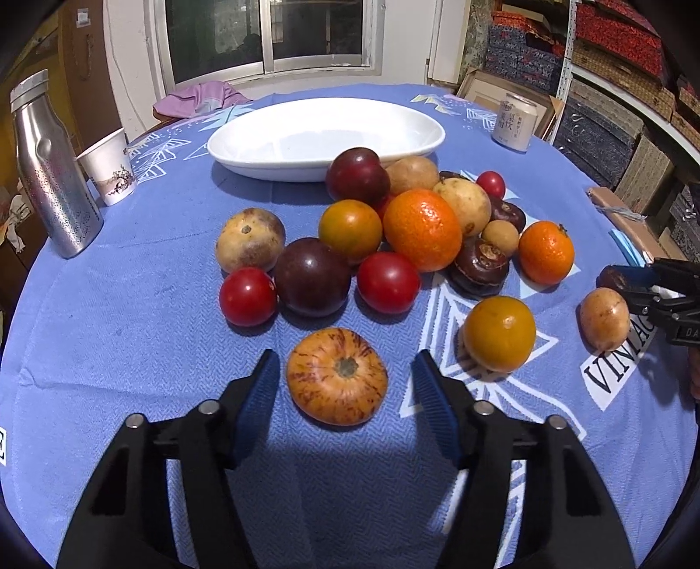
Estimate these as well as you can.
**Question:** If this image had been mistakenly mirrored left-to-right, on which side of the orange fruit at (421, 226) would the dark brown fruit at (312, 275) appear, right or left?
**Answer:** Right

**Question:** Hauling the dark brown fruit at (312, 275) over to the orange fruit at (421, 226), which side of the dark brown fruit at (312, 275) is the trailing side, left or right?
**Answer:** Left

